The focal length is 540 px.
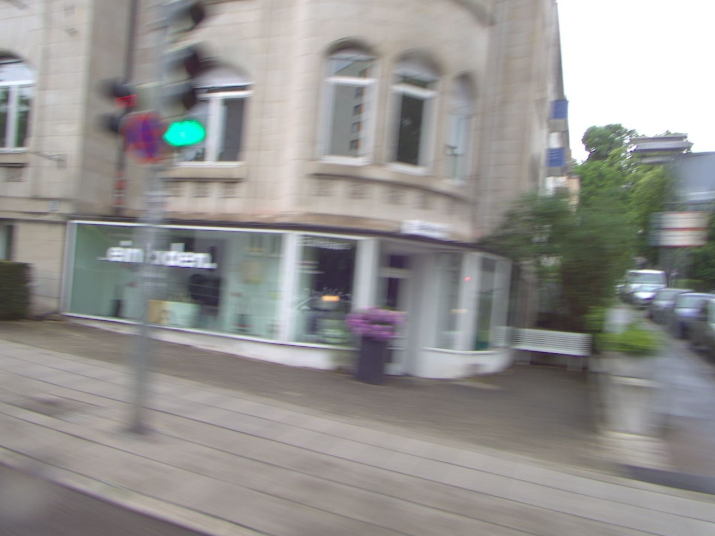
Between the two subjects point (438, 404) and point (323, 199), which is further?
point (323, 199)

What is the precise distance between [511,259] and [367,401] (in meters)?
5.76

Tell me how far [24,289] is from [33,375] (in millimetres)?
4380

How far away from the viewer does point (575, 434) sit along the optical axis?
21.7 feet

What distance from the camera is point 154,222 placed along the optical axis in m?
4.57

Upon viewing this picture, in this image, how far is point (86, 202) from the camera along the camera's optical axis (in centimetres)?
1114

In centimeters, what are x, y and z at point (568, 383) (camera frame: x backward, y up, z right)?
(-1109, -229, 433)

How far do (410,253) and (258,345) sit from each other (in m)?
3.20

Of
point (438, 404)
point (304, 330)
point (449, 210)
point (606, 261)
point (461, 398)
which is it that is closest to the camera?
point (438, 404)

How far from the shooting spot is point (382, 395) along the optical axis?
7725 millimetres

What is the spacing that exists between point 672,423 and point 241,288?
747 centimetres

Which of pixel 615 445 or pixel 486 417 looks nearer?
pixel 615 445

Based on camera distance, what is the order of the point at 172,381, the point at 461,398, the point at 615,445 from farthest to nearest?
the point at 461,398
the point at 172,381
the point at 615,445

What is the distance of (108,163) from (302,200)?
4795mm

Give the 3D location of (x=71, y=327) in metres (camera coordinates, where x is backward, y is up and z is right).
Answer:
(-10.51, -1.15, -5.68)

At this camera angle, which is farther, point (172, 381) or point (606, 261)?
point (606, 261)

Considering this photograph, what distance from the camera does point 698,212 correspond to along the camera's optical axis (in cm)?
672

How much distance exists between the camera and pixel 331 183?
32.2ft

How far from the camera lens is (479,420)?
22.5 ft

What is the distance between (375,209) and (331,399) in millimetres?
3938

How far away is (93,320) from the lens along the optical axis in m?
11.2

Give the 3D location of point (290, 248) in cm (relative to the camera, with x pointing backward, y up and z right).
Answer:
(-899, 31, -113)

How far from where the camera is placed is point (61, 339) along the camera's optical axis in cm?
927
